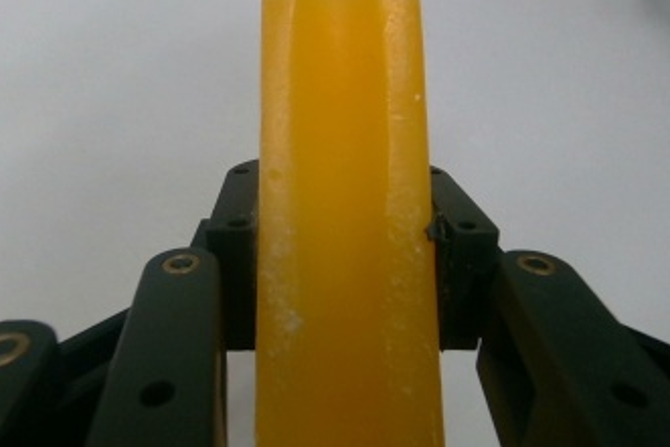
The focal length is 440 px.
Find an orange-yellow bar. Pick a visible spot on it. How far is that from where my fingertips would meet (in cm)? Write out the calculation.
Where the fingertips would meet: at (345, 214), depth ≈ 11.2 cm
Orange-yellow bar: at (349, 354), depth ≈ 7.6 cm
Forward = object depth - fingertip depth = 7.6 - 11.2 = -3.6 cm
Right of the fingertips ≈ -0.2 cm
Down from the fingertips ≈ 2.4 cm
Distance = sqrt(forward^2 + right^2 + down^2) = sqrt((-3.6)^2 + (-0.2)^2 + 2.4^2) = 4.3 cm
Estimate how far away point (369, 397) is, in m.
0.075
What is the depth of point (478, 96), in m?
0.229
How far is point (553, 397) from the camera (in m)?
0.054
